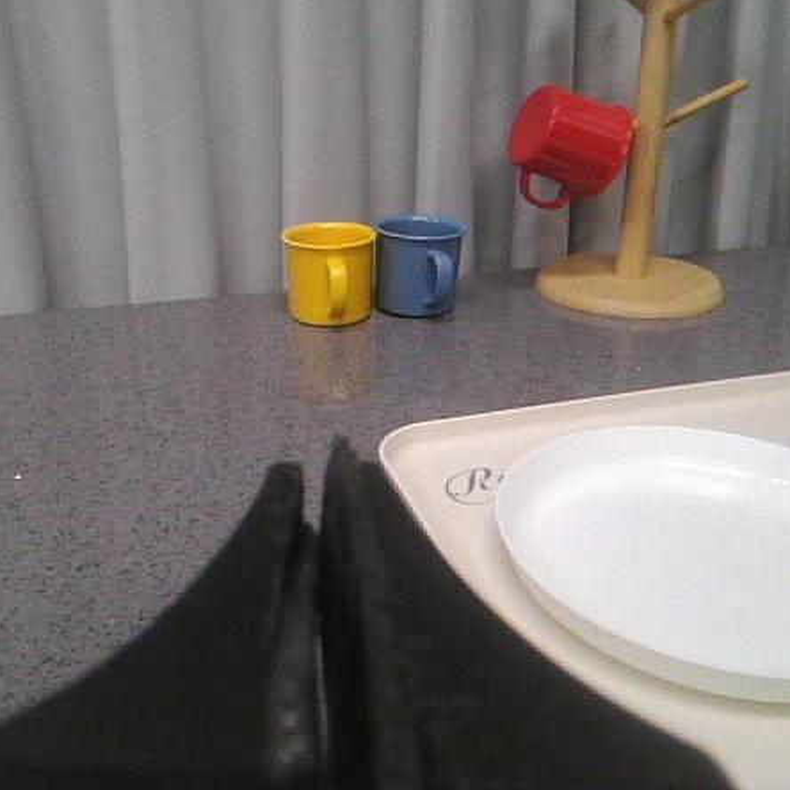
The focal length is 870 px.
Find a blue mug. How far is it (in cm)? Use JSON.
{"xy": [420, 248], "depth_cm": 68.5}
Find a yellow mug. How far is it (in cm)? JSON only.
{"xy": [330, 253], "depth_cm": 66.6}
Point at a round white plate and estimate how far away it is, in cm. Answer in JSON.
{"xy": [725, 561], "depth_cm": 39.2}
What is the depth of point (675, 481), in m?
0.455
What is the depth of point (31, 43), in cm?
68.3
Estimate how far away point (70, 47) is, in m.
0.689
